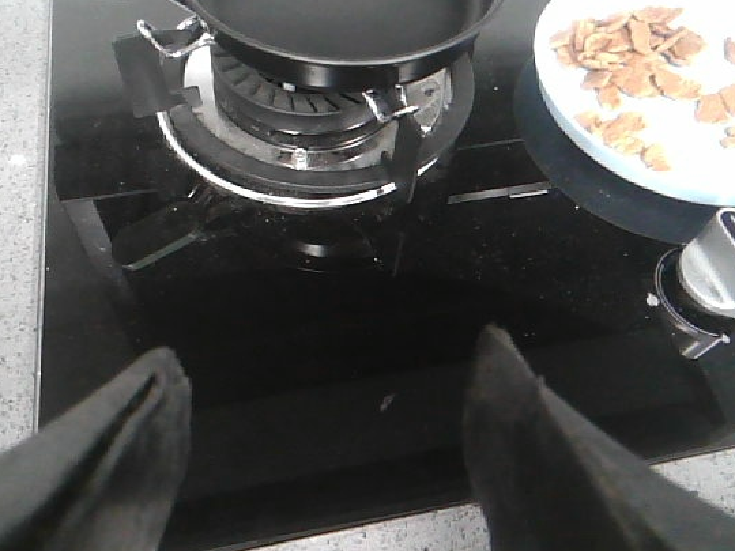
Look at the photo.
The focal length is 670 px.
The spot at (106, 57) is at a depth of 15.4 inches.
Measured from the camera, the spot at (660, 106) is 15.5 inches away.
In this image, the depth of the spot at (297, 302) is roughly 12.4 inches.
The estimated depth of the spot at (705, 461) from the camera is 11.6 inches.
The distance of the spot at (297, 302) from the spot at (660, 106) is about 9.6 inches.
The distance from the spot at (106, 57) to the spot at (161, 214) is 4.9 inches.
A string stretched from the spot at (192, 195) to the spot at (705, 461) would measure 10.5 inches.
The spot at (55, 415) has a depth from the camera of 11.0 inches.
